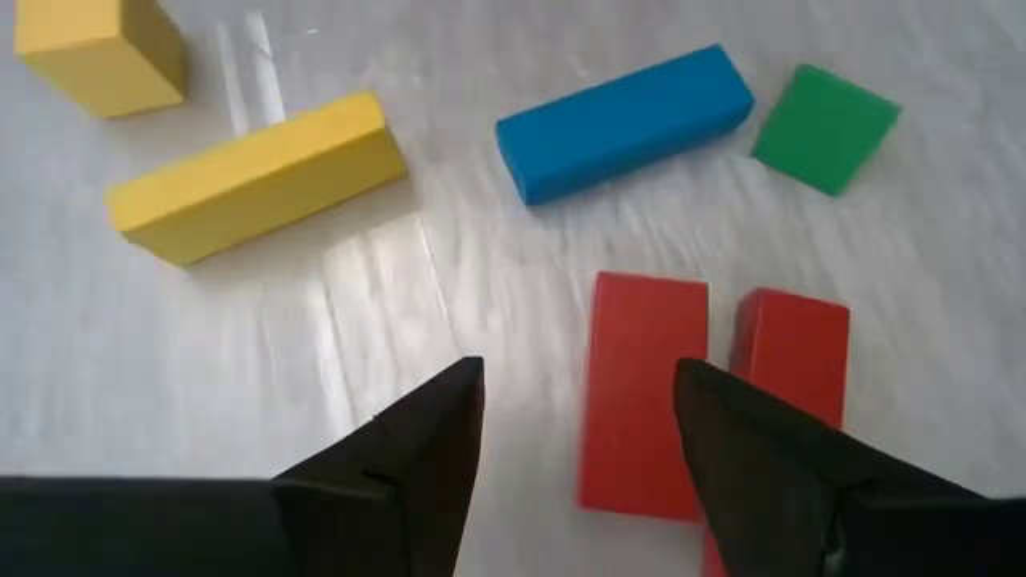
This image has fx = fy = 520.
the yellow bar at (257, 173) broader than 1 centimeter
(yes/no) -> yes
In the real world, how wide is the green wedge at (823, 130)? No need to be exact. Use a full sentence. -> The green wedge at (823, 130) measures 3 centimeters across.
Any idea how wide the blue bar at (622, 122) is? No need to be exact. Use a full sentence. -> For the blue bar at (622, 122), the width is 3 centimeters.
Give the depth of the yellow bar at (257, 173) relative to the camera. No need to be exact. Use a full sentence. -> In camera coordinates, the yellow bar at (257, 173) has a depth of 14 centimeters.
